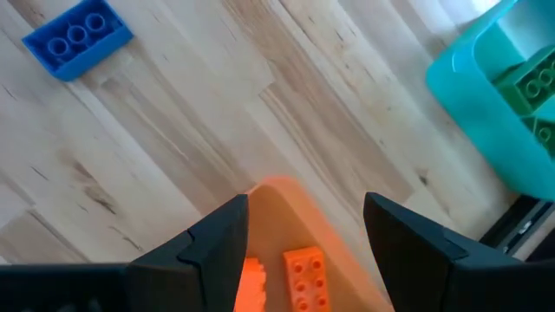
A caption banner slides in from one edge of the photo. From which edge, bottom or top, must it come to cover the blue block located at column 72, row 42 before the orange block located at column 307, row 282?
Top.
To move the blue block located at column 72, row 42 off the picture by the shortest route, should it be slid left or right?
Left.
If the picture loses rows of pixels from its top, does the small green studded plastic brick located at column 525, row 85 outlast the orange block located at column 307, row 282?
No.
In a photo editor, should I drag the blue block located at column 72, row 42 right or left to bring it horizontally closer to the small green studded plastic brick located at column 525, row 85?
Right.
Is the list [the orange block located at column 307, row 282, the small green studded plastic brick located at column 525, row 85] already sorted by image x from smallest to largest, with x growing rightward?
Yes.
